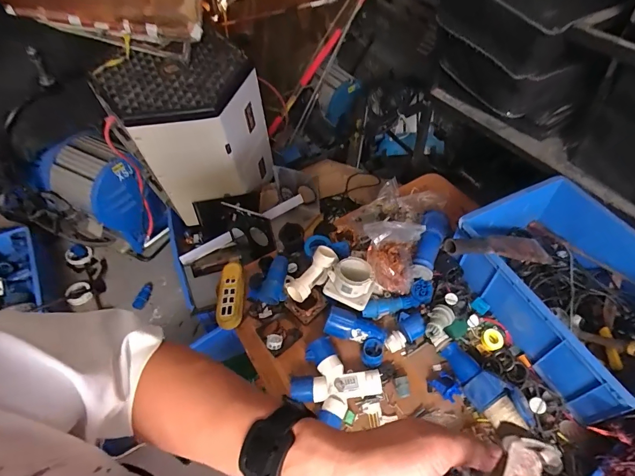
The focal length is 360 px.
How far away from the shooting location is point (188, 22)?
1079 mm

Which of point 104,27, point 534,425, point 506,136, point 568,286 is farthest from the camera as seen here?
point 104,27

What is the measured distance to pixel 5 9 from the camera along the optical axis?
3.839 feet

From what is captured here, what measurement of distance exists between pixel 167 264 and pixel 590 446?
1.757m

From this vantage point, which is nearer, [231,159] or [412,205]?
[412,205]

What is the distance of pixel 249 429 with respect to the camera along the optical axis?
26.2cm

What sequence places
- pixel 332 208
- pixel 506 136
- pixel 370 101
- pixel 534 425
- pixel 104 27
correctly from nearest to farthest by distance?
pixel 534 425, pixel 506 136, pixel 104 27, pixel 332 208, pixel 370 101

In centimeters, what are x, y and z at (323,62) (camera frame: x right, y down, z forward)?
(3.2, -81.0, 167.9)

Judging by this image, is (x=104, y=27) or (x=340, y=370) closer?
(x=340, y=370)

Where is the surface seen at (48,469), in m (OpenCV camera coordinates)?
(-0.186, 0.161, 0.268)

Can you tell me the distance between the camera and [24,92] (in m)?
1.191

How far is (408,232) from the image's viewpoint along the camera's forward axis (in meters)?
0.831

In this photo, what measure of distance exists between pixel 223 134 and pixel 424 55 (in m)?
0.809

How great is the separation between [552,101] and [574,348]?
686 mm

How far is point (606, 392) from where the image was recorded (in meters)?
0.621

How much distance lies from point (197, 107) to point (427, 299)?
33.99 inches

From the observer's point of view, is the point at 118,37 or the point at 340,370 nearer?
the point at 340,370

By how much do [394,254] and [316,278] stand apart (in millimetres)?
193

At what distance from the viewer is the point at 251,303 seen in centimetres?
92.3

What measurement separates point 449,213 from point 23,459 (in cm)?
111.0

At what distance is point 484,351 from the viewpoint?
31.97 inches

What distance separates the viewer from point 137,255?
6.082ft

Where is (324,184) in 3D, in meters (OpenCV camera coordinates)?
(0.035, -0.229, 1.562)
